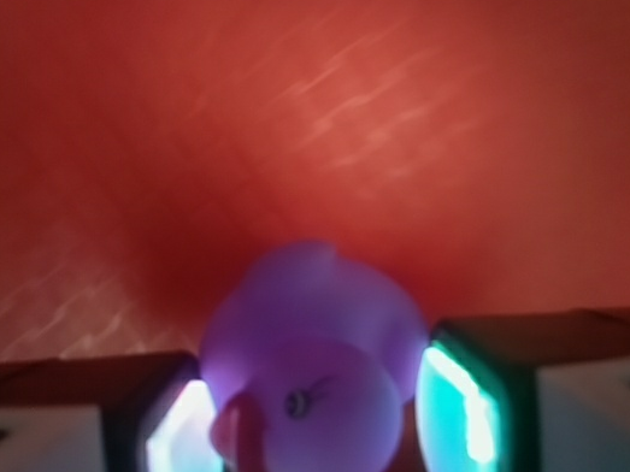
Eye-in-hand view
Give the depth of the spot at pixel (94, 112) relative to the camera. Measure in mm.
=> about 81 millimetres
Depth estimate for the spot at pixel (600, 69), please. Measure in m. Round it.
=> about 0.09 metres
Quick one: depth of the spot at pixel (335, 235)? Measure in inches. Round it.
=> about 4 inches
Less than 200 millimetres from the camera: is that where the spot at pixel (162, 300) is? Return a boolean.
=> true
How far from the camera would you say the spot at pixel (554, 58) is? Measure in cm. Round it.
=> about 9 centimetres
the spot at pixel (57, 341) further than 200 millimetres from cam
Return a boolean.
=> false
